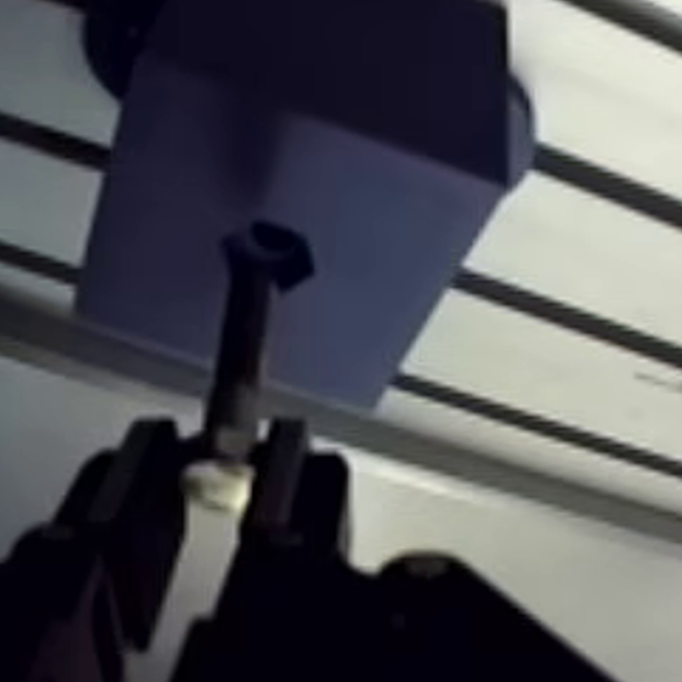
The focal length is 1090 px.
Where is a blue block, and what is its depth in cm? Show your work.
Position in the image: (324, 120)
Edges: (123, 105), (482, 225)
Apparent size = √((482 − 123)² + (225 − 105)²) = 379 px
True size ≈ 7.3 cm
Distance = focal length × true size ÷ apparent size = 1090 × 7.3 ÷ 379 = 21.0 cm
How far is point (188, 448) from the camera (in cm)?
17.6
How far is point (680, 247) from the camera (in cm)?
30.4
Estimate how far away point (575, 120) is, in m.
0.274
